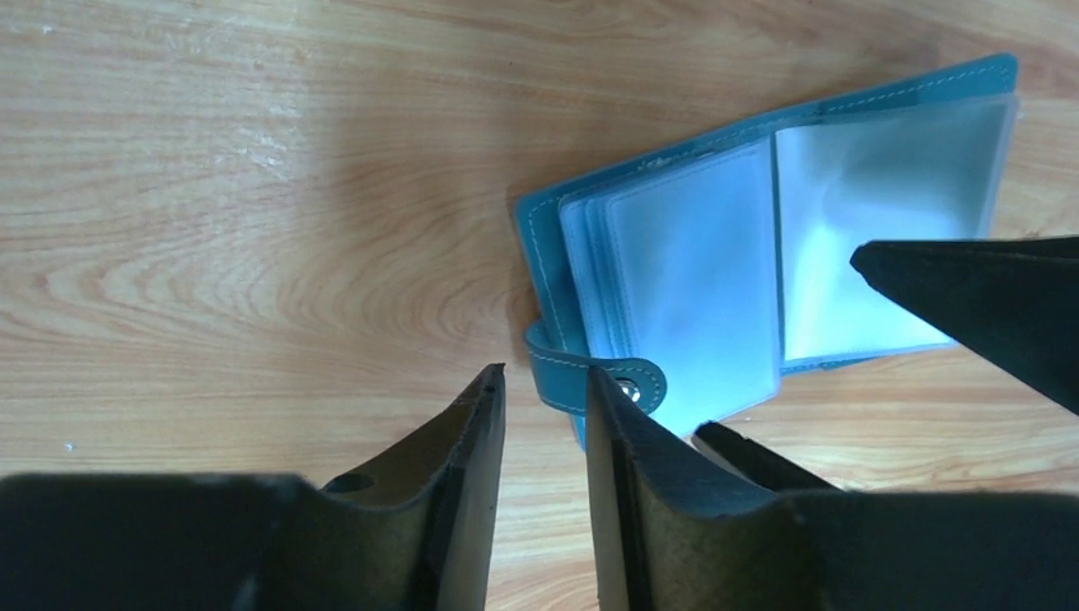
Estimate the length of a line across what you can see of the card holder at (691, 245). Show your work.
True size ≈ 15.3 cm
Edges: (525, 341), (997, 181)
Size in pixels = √((997 - 525)² + (341 - 181)²) = 498 px
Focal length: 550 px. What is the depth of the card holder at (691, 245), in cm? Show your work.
Distance from the camera = focal length × true size / size in pixels = 550 × 15.3 / 498 = 16.9 cm
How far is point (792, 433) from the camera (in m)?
0.241
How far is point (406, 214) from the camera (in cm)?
15.2
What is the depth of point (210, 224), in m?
0.138
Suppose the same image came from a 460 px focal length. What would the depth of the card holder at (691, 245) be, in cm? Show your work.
Distance from the camera = focal length × true size / size in pixels = 460 × 15.3 / 498 = 14.1 cm
